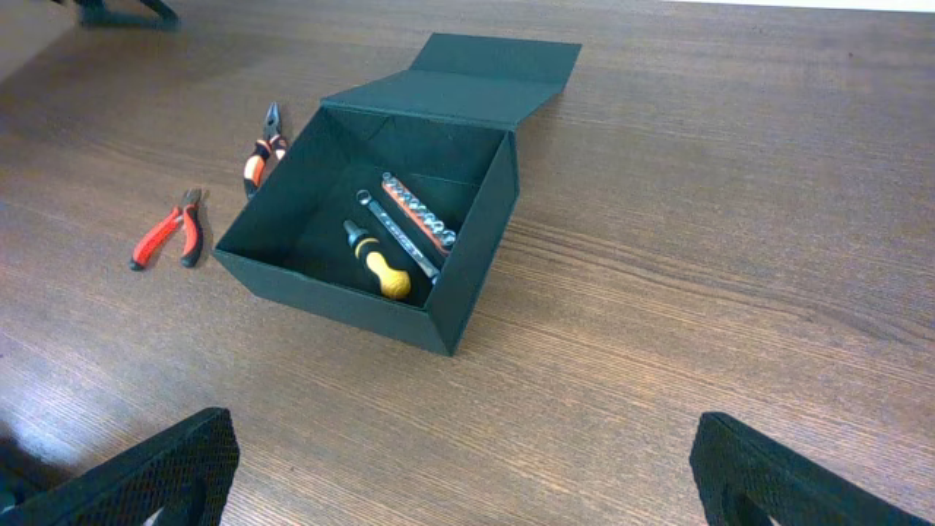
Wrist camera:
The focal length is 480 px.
Prompt: sideways move needed to align with the silver wrench at (365, 199)? Report lengths in mm.
Response: left by 102 mm

Prompt: With respect to the gripper, is the yellow-handled screwdriver at (395, 278) located on the left or on the right?
Response: left

Prompt: Depth to the yellow-handled screwdriver at (395, 278), please. Report lengths in mm.
Response: 397 mm

Prompt: Along the gripper's forward direction, how far do the fingertips have left to the silver wrench at (365, 199)? Report lengths in mm.
Response: 391 mm

